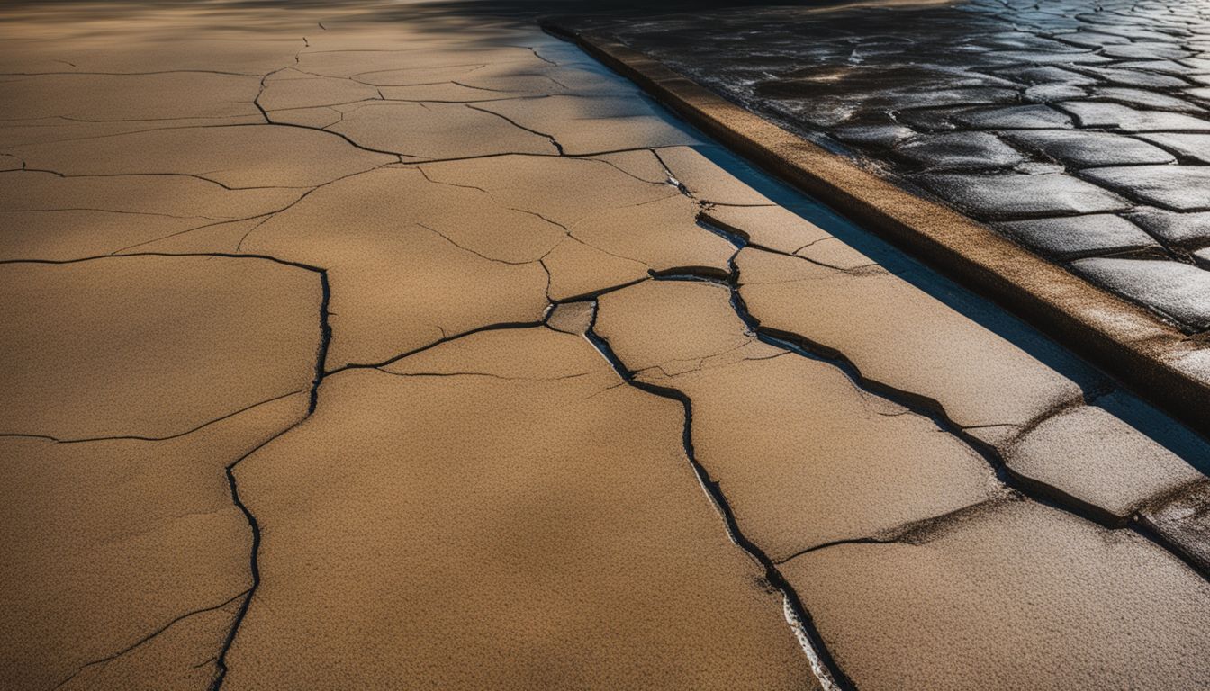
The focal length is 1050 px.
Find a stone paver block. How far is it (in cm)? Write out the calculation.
Pixel: (1079, 235)
Edges: (995, 227), (1154, 238)
Size in the image = √((1154 − 995)² + (238 − 227)²) = 159 px
Physical size ≈ 29.0 cm
Distance from the camera = focal length × physical size ÷ size in the image = 1050 × 29.0 ÷ 159 = 191.5 cm
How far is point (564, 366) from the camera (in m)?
1.572
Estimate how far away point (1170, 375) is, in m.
1.469
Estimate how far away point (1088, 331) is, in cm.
158.2
